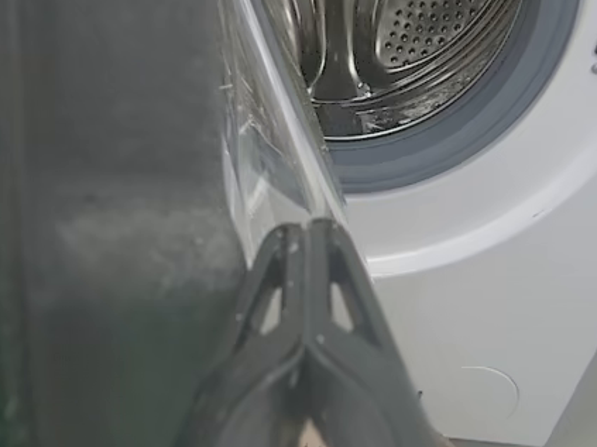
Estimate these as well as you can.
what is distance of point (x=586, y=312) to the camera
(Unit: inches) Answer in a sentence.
From where the picture was taken, point (x=586, y=312) is about 25.8 inches away.
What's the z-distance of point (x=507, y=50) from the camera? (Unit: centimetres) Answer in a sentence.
Point (x=507, y=50) sits 54.9 centimetres from the camera.
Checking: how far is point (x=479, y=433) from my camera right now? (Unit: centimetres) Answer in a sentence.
The distance from the camera to point (x=479, y=433) is 76.0 centimetres.
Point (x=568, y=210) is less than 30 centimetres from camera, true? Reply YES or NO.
NO
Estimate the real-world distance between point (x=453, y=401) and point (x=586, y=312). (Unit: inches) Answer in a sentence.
The real-world distance between point (x=453, y=401) and point (x=586, y=312) is approximately 6.6 inches.
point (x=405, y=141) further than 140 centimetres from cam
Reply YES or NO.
NO
